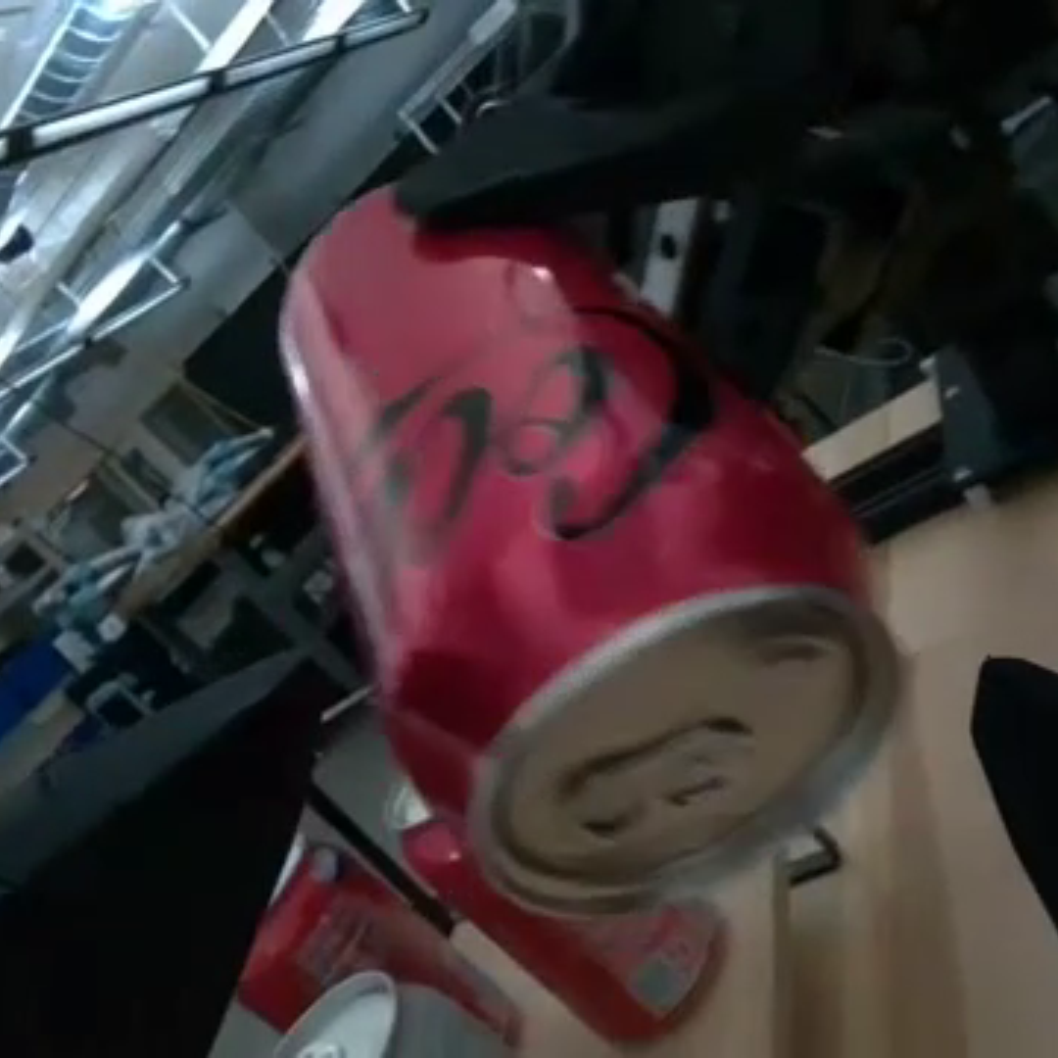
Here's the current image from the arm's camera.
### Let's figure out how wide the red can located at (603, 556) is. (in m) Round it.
0.06 m.

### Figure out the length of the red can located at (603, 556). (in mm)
101 mm.

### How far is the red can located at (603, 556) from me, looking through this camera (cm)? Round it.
10 cm.

